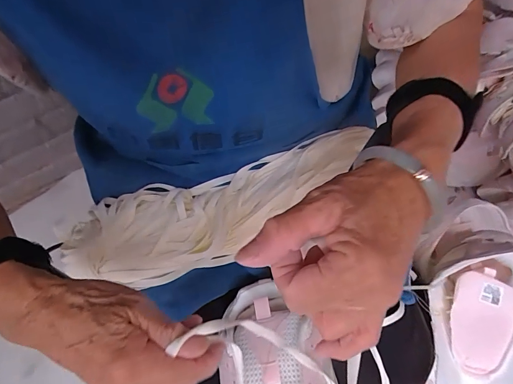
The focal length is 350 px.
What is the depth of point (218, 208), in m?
0.37
